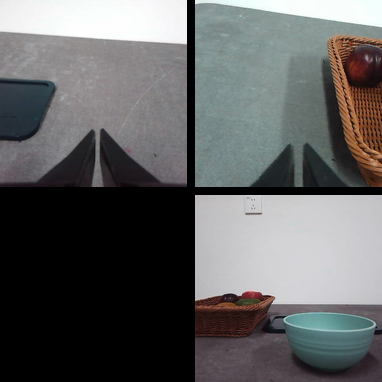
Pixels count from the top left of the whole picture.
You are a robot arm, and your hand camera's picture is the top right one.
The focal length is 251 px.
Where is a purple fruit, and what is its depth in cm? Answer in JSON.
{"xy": [366, 64], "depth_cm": 36.6}
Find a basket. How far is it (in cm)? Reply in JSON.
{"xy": [350, 118], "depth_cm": 24.1}
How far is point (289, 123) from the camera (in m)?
0.31
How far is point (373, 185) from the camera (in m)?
0.24
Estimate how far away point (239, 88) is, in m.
0.36
